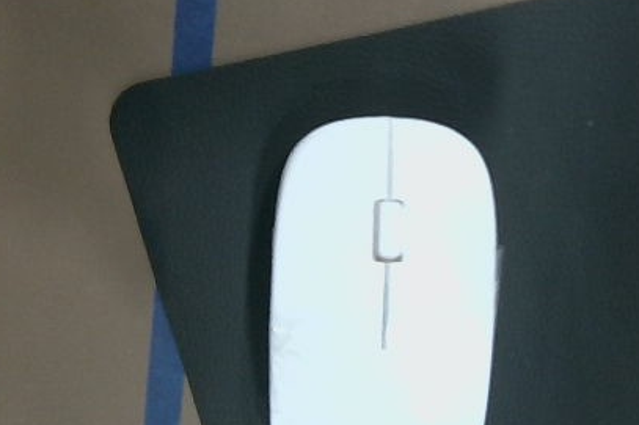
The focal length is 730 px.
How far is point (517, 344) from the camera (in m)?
0.21
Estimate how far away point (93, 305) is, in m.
0.20
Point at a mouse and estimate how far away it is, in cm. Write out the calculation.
Location: (383, 272)
Edges: (271, 309), (495, 318)
Span in the image = sqrt((495 - 271)**2 + (318 - 309)**2) = 224 px
Physical span ~ 5.7 cm
Distance from the camera = focal length * physical span / span in the image = 730 * 5.7 / 224 = 18.6 cm
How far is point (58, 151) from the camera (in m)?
0.19
